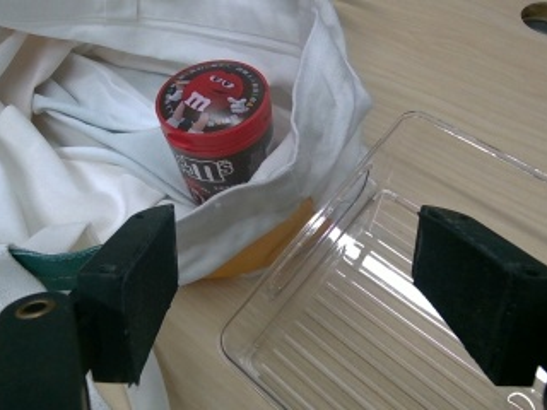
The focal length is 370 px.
* **true distance the red lid at [216, 128] to pixel [306, 393] (cm):** 15.1
